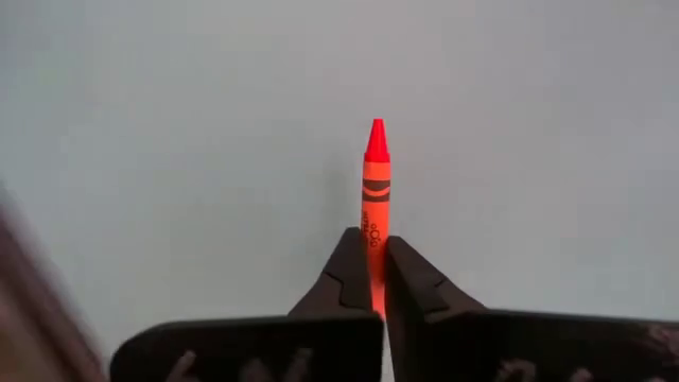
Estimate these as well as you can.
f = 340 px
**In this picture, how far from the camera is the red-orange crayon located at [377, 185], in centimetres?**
roughly 9.5 cm

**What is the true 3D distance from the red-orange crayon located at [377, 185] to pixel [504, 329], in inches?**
roughly 2.4 in

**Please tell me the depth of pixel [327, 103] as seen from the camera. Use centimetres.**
roughly 12.2 cm

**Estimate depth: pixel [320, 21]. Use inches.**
roughly 4.7 in

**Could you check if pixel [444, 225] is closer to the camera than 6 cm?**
nope

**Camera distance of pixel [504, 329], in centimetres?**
roughly 3.8 cm

